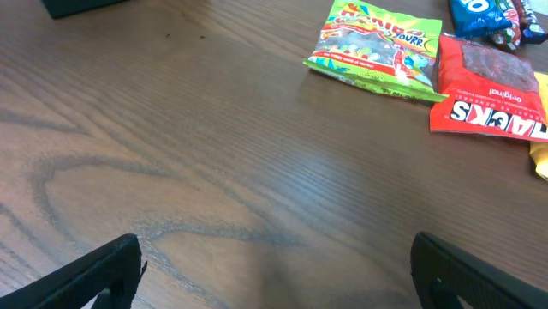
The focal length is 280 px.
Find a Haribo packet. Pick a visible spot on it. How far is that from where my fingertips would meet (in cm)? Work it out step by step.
Where the fingertips would meet: at (270, 255), depth ≈ 9.5 cm
Haribo packet: at (375, 51), depth ≈ 29.3 cm
Ahead = object depth − fingertip depth = 29.3 − 9.5 = 19.8 cm
Right of the fingertips ≈ 11.0 cm
Down from the fingertips ≈ -14.2 cm
Distance = √(ahead² + right² + down²) = √(19.8² + 11.0² + (-14.2)²) = 26.7 cm
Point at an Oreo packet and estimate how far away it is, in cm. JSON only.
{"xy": [480, 20], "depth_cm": 34.9}
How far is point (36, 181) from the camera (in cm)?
20.2
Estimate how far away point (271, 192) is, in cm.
21.8
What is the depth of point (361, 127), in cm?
26.6
